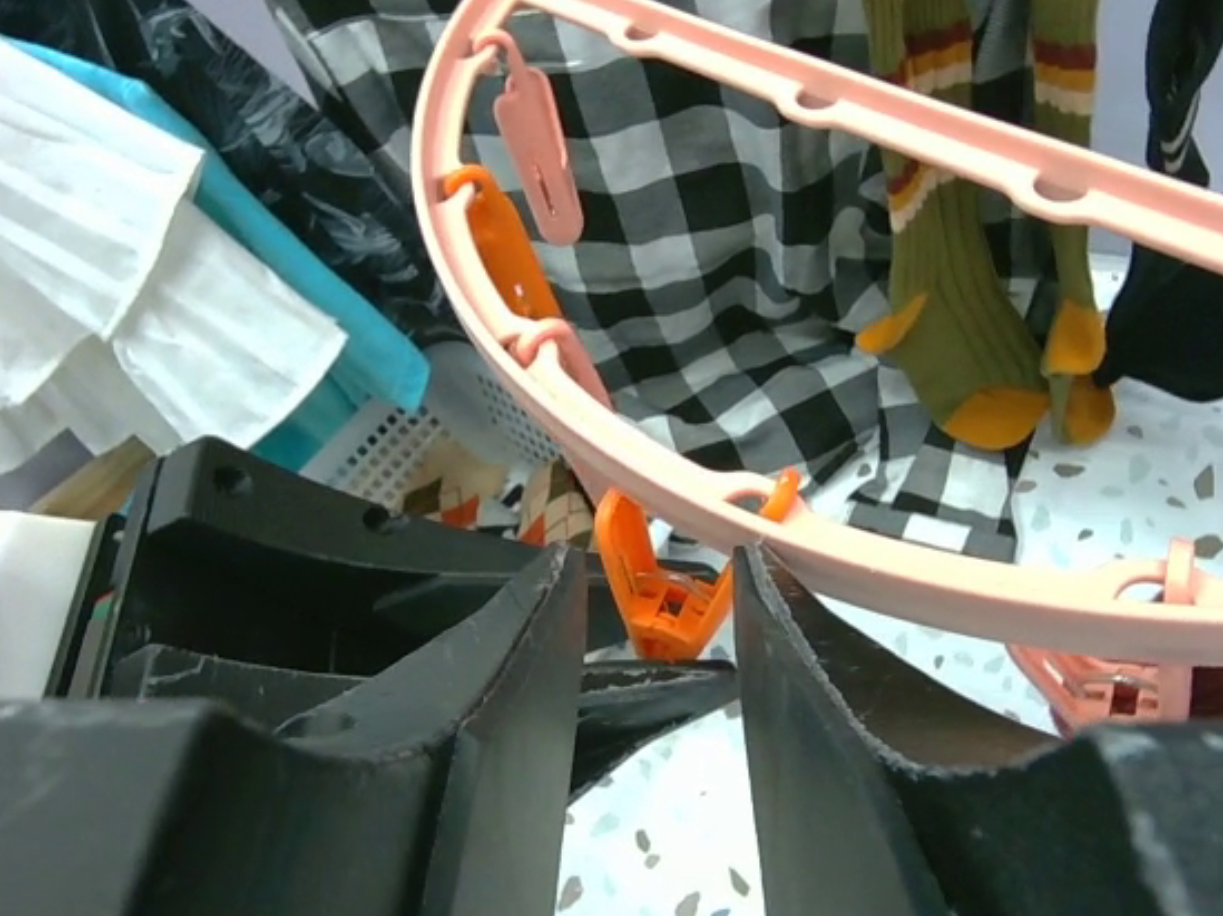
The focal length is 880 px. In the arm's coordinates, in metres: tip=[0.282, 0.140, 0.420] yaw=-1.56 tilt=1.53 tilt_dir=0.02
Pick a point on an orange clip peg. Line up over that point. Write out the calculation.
Orange clip peg: pixel (673, 614)
Spot straight below the gripper: (727, 679)
Offset right in the picture ≈ -0.011 m
Offset up in the picture ≈ 0.015 m
Picture right, in the arm's axes = (cos(yaw), sin(yaw)) = (cos(-1.56), sin(-1.56)) = (0.011, -1.000)
Picture up, in the arm's axes = (-sin(yaw), cos(yaw)) = (1.000, 0.011)
Move = offset right × picture right + offset up × picture up = -0.011 × (0.011, -1.000) + 0.015 × (1.000, 0.011) = (0.015, 0.011) m
Goal = tip + move = (0.282, 0.140) + (0.015, 0.011) = (0.297, 0.151) m
Distance to move = √(0.015² + 0.011²) = 0.019 m
Lined up before the move (within 0.02 m)? 0.019 < 0.02, so yes
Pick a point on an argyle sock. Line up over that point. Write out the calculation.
Argyle sock: pixel (954, 335)
Spot straight below the gripper: (727, 679)
Offset right in the picture ≈ 0.094 m
Offset up in the picture ≈ 0.271 m
Picture right, in the arm's axes = (cos(yaw), sin(yaw)) = (cos(-1.56), sin(-1.56)) = (0.011, -1.000)
Picture up, in the arm's axes = (-sin(yaw), cos(yaw)) = (1.000, 0.011)
Move = offset right × picture right + offset up × picture up = 0.094 × (0.011, -1.000) + 0.271 × (1.000, 0.011) = (0.272, -0.091) m
Goal = tip + move = (0.282, 0.140) + (0.272, -0.091) = (0.554, 0.049) m
Distance to move = √(0.272² + (-0.091)²) = 0.287 m
Lined up before the move (within 0.02 m)? 0.287 ≥ 0.02, so no
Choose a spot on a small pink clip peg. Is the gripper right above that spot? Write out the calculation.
Small pink clip peg: pixel (524, 112)
Spot straight below the gripper: (727, 679)
Offset right in the picture ≈ -0.042 m
Offset up in the picture ≈ 0.161 m
Picture right, in the arm's axes = (cos(yaw), sin(yaw)) = (cos(-1.56), sin(-1.56)) = (0.011, -1.000)
Picture up, in the arm's axes = (-sin(yaw), cos(yaw)) = (1.000, 0.011)
Move = offset right × picture right + offset up × picture up = -0.042 × (0.011, -1.000) + 0.161 × (1.000, 0.011) = (0.161, 0.044) m
Goal = tip + move = (0.282, 0.140) + (0.161, 0.044) = (0.443, 0.184) m
Distance to move = √(0.161² + 0.044²) = 0.167 m
Lined up (within 0.02 m)? 0.167 ≥ 0.02, so no
